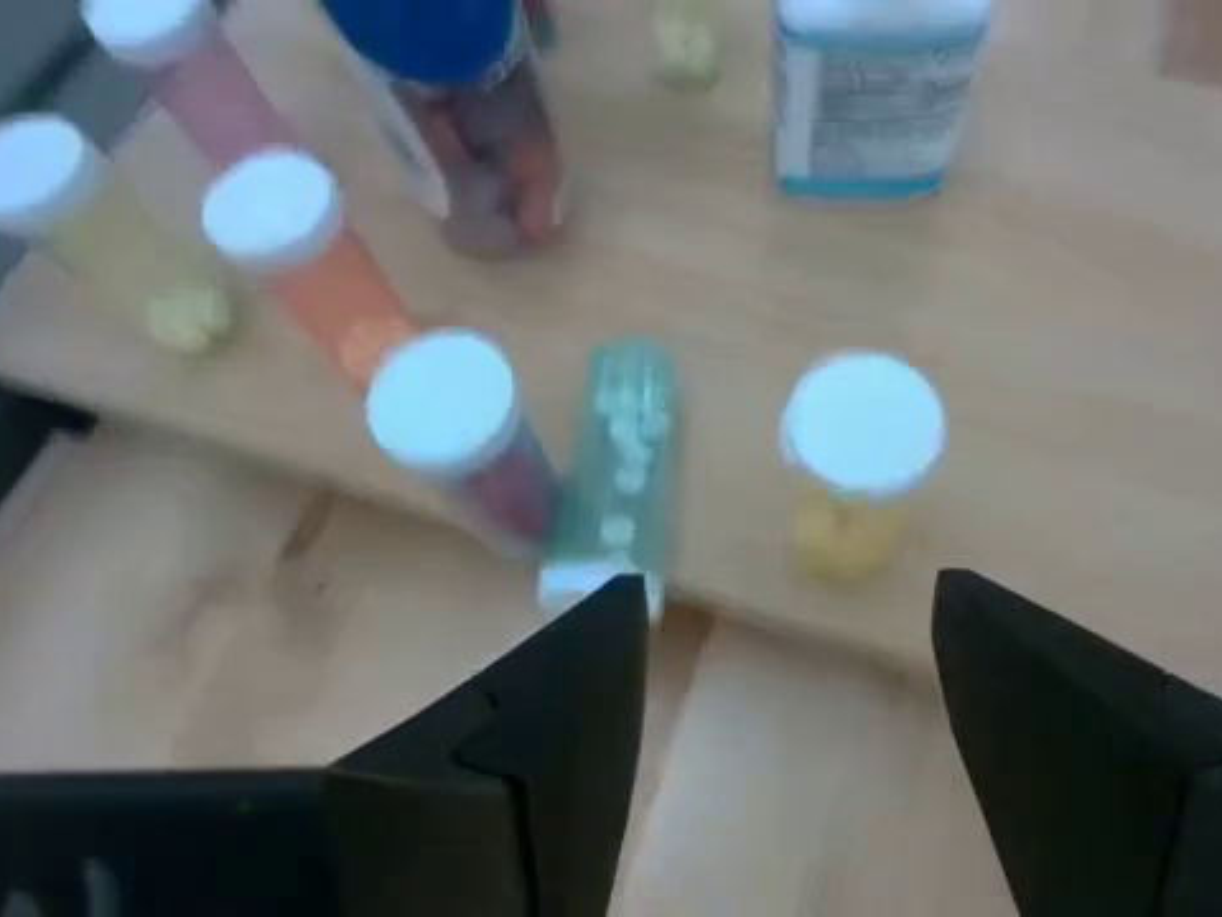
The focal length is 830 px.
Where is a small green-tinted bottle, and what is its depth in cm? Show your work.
Position in the image: (612, 533)
Endpoints: (567, 472), (673, 490)
Apparent size = sqrt((673 - 567)^2 + (490 - 472)^2) = 108 px
Physical size ≈ 2.5 cm
Distance from the camera = focal length * physical size / apparent size = 830 * 2.5 / 108 = 19.2 cm
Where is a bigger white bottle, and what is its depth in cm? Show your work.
Position in the image: (877, 54)
Endpoints: (777, 99), (968, 99)
Apparent size = 968 - 777 = 191 px
Physical size ≈ 4.7 cm
Distance from the camera = focal length * physical size / apparent size = 830 * 4.7 / 191 = 20.4 cm
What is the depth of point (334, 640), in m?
0.236
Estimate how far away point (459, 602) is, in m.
0.239
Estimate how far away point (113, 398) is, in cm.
22.0
